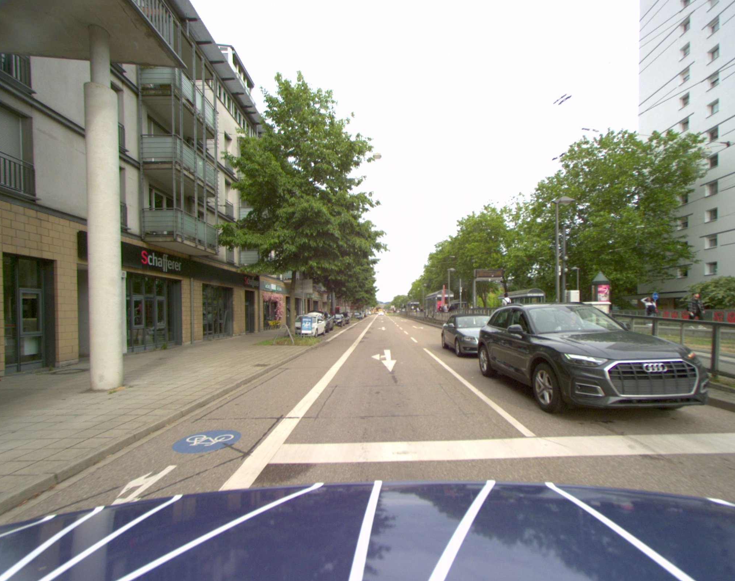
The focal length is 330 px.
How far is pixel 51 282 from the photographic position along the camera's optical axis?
31.1 ft

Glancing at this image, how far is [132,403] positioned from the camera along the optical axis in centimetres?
610

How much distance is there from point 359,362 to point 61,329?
8574 mm

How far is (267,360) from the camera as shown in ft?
37.7

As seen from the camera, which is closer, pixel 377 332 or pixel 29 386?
pixel 29 386

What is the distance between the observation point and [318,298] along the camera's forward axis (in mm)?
46941

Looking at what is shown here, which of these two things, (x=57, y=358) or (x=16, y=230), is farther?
(x=57, y=358)

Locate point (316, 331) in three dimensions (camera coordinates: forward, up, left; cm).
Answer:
(2076, -263, 317)

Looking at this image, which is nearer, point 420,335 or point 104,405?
point 104,405

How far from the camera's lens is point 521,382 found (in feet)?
17.8

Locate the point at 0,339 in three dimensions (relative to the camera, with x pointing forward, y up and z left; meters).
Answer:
(8.10, -1.18, 8.62)

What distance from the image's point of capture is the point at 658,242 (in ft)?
110

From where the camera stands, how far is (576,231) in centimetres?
4194

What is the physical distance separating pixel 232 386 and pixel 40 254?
6.58m

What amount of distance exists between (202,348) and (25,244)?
725 cm

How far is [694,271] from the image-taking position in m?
35.7

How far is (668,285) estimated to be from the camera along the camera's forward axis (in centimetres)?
3897

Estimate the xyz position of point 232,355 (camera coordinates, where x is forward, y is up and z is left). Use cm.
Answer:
(1304, -254, 526)

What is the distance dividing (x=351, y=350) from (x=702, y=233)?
42.8 metres

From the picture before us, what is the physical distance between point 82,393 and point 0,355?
2.98m

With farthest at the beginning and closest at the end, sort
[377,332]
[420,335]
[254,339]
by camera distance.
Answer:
1. [377,332]
2. [420,335]
3. [254,339]

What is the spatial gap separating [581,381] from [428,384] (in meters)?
4.17

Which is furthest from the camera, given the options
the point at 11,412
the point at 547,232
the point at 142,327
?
the point at 547,232
